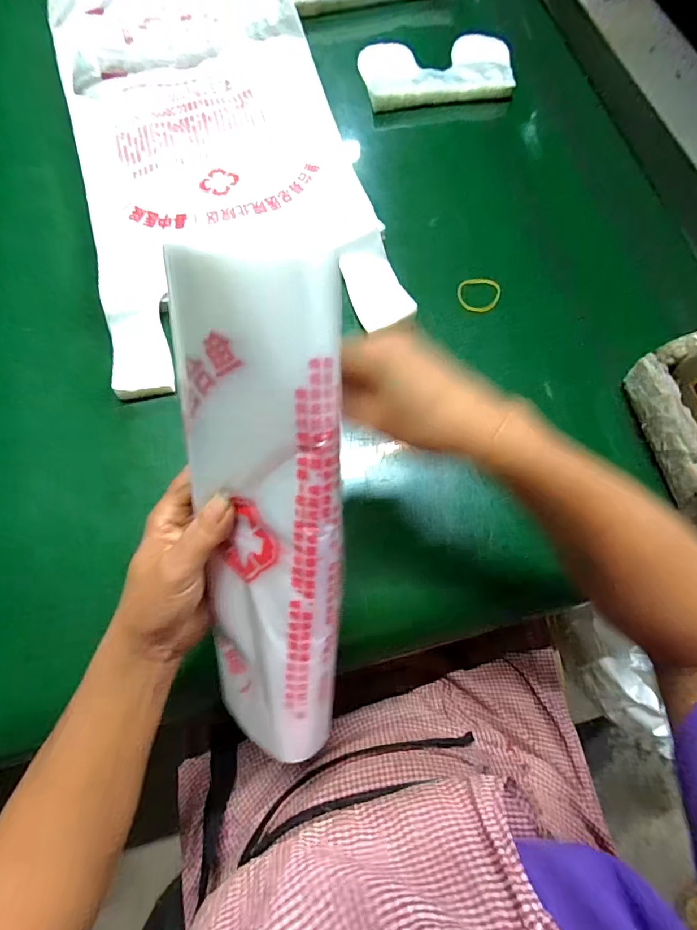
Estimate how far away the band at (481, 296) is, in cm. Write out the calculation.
Edge pixels: (456, 296), (501, 296)
True size: about 4.9 cm
Size in the image = 501 - 456 = 45 px
Focal length: about 440 px
Distance = focal length * true size / size in the image = 440 * 4.9 / 45 = 47.9 cm
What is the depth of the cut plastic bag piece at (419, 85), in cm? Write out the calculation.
Edge pixels: (360, 76), (511, 60)
True size: about 19.8 cm
Size in the image = sqrt((511 - 360)^2 + (76 - 60)^2) = 152 px
Distance = focal length * true size / size in the image = 440 * 19.8 / 152 = 57.3 cm
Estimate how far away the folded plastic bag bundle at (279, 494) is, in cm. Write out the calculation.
Edge pixels: (248, 258), (298, 764)
True size: about 28.6 cm
Size in the image = sqrt((298 - 248)^2 + (764 - 258)^2) = 508 px
Distance = focal length * true size / size in the image = 440 * 28.6 / 508 = 24.8 cm
